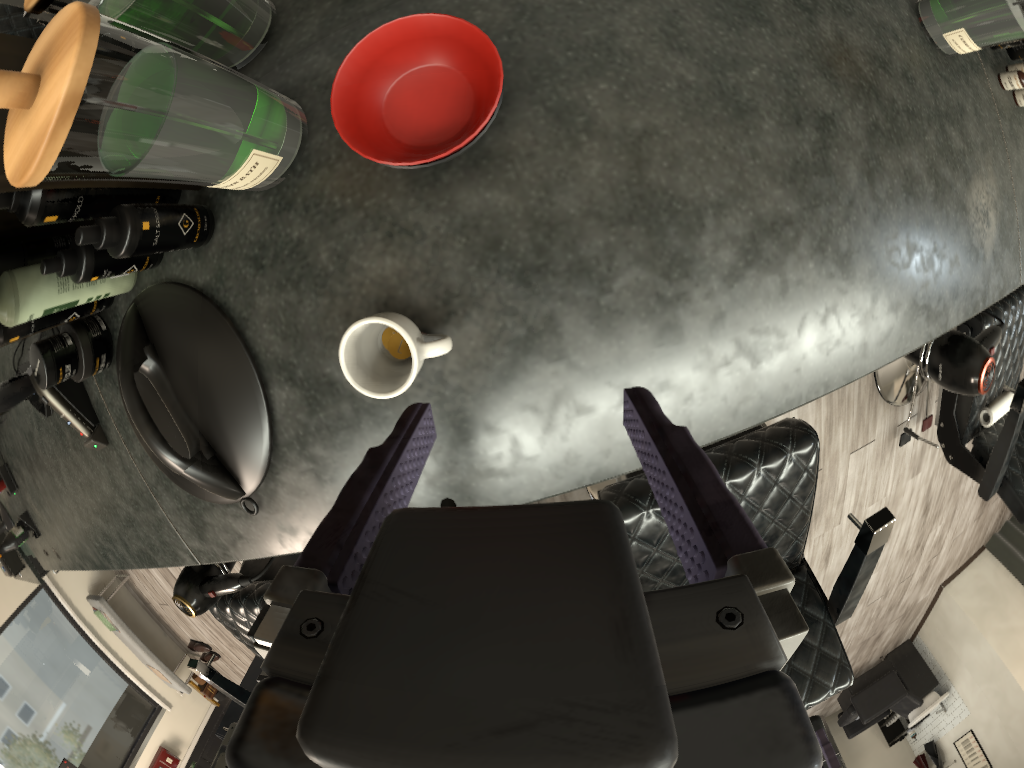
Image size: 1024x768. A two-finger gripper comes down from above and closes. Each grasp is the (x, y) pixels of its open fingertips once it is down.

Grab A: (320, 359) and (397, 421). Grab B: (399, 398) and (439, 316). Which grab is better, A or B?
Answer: B

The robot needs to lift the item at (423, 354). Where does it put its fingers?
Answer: [[358, 306], [427, 384]]

